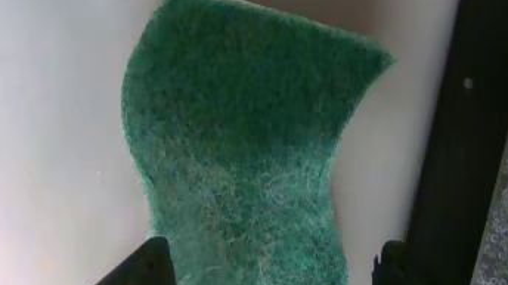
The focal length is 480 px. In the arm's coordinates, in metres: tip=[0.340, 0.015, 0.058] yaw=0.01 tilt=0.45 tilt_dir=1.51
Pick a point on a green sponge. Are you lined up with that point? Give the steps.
Green sponge: pixel (247, 79)
Spot straight below the gripper: (267, 217)
Error right in the image ≈ -0.006 m
Error up in the image ≈ 0.038 m
Image right, in the arm's axes = (cos(yaw), sin(yaw)) = (cos(0.01), sin(0.01)) = (1.000, 0.010)
Image up, in the arm's axes = (-sin(yaw), cos(yaw)) = (-0.010, 1.000)
Move = error right × image right + error up × image up = -0.006 × (1.000, 0.010) + 0.038 × (-0.010, 1.000) = (-0.006, 0.038) m
New position = tip + move = (0.340, 0.015) + (-0.006, 0.038) = (0.334, 0.053) m
Length of the move = √((-0.006)² + 0.038²) = 0.038 m
Lined up (within 0.02 m)? 0.038 ≥ 0.02, so no
